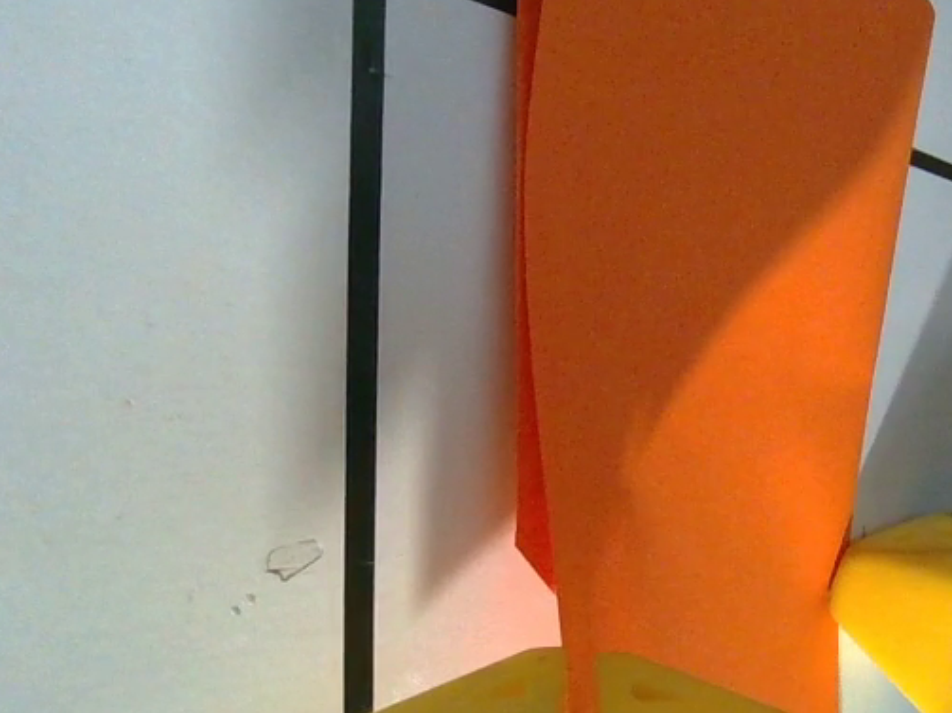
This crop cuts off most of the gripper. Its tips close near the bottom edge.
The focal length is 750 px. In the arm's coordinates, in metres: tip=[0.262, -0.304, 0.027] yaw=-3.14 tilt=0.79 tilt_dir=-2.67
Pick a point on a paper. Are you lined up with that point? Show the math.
Paper: pixel (722, 297)
Where the gripper would land if lowered straight down: (494, 642)
Error right in the image ~ 0.045 m
Error up in the image ~ 0.049 m
Image right, in the arm's axes = (cos(yaw), sin(yaw)) = (cos(-3.14), sin(-3.14)) = (-1.000, -0.002)
Image up, in the arm's axes = (-sin(yaw), cos(yaw)) = (0.002, -1.000)
Move = error right * image right + error up * image up = 0.045 * (-1.000, -0.002) + 0.049 * (0.002, -1.000) = (-0.045, -0.049) m
Goal = tip + move = (0.262, -0.304) + (-0.045, -0.049) = (0.217, -0.353) m
Distance to move = sqrt((-0.045)**2 + (-0.049)**2) = 0.067 m
Lined up (within 0.02 m)? 0.067 >= 0.02, so no
